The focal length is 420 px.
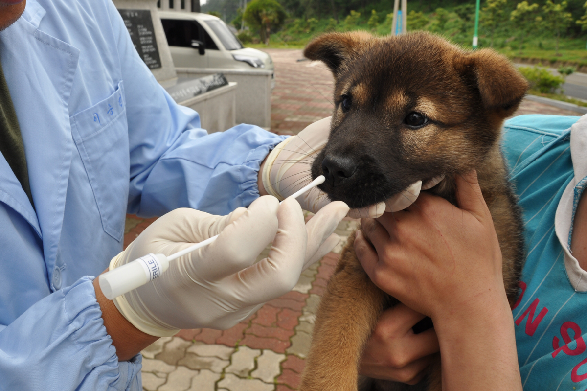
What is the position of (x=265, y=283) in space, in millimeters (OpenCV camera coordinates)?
(-93, 292, 1382)

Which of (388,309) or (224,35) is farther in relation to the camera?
(224,35)

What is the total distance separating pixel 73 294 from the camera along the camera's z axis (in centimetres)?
142

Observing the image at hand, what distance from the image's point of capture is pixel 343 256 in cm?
234

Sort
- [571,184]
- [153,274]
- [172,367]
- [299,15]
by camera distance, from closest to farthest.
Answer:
[153,274], [571,184], [172,367], [299,15]

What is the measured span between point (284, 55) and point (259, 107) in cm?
3256

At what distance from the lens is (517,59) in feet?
96.6

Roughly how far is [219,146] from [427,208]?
1.20 meters

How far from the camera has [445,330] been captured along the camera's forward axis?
1.64m

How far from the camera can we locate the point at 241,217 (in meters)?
1.35

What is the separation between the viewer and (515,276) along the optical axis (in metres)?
1.89

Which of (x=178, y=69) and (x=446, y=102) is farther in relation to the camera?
(x=178, y=69)

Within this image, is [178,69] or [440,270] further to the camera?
[178,69]

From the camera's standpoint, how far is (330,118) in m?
2.46

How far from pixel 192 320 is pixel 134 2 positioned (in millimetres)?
6923

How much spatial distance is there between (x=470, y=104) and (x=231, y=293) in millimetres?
1443

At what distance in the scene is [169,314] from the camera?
1.45 m

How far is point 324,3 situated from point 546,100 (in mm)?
49568

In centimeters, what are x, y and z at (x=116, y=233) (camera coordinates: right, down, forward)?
(-83, 18, 196)

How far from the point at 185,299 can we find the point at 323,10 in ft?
214

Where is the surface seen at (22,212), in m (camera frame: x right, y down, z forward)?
(-0.95, 0.06, 1.46)

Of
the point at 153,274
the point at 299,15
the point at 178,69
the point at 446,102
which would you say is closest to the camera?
the point at 153,274

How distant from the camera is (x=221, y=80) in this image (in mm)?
8500
